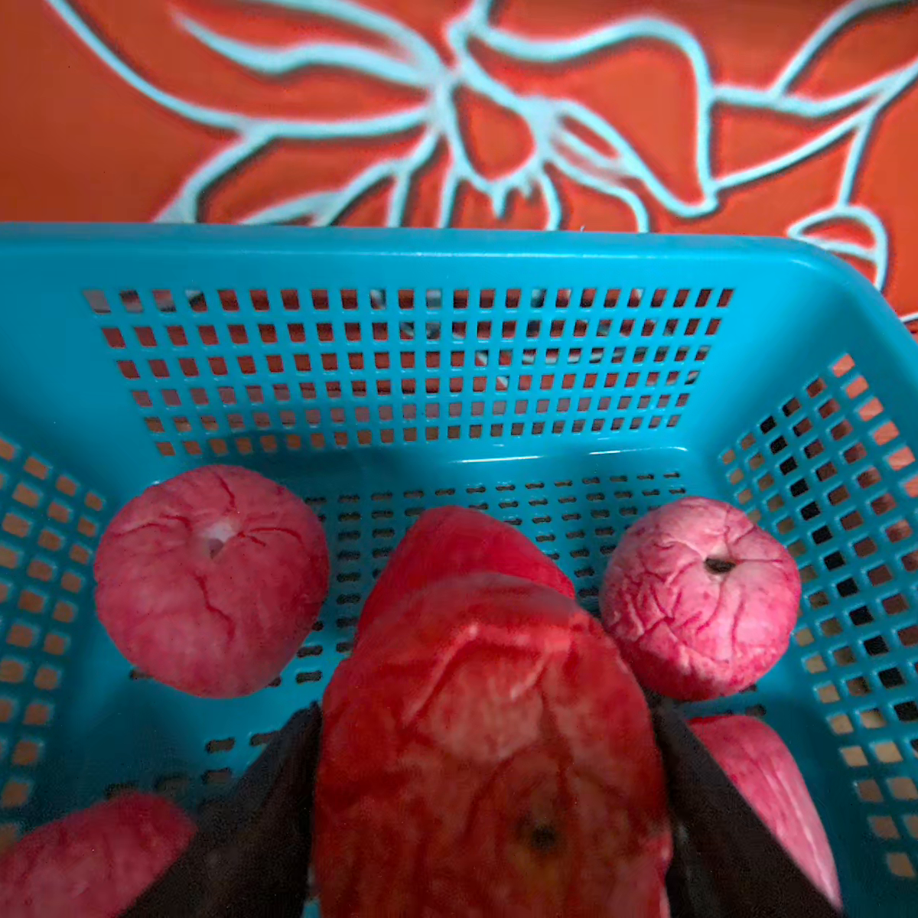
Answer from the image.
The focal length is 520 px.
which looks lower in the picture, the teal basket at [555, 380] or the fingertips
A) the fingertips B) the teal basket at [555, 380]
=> A
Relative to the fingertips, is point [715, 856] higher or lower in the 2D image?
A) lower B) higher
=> A
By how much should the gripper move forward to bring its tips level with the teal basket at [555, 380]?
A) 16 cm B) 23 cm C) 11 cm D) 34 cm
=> A
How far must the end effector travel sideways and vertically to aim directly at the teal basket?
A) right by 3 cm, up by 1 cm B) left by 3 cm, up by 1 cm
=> A
